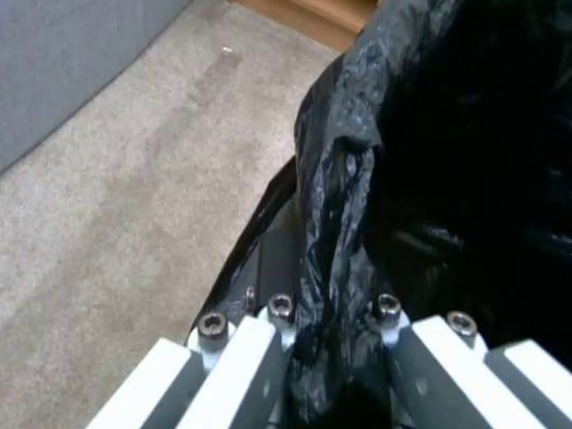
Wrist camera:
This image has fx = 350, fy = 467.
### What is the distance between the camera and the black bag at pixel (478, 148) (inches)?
about 7.6 in

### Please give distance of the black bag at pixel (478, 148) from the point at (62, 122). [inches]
about 23.1 in

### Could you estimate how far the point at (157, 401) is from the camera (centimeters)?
about 7.1 cm

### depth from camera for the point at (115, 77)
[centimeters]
about 63.9 cm

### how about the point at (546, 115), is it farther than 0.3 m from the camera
no

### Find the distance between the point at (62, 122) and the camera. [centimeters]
about 54.5 cm

